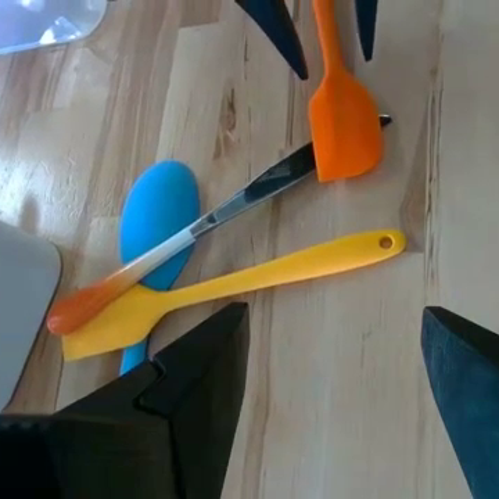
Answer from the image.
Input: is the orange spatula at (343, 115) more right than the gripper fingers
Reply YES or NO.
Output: YES
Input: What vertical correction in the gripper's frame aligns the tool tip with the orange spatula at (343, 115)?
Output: up 4.2 centimetres
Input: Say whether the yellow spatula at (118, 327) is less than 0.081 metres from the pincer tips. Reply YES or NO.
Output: NO
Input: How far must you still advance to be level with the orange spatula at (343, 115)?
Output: 16.5 centimetres
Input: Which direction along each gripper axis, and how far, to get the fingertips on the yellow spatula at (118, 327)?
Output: left 11.2 centimetres, down 7.4 centimetres, forward 13.3 centimetres
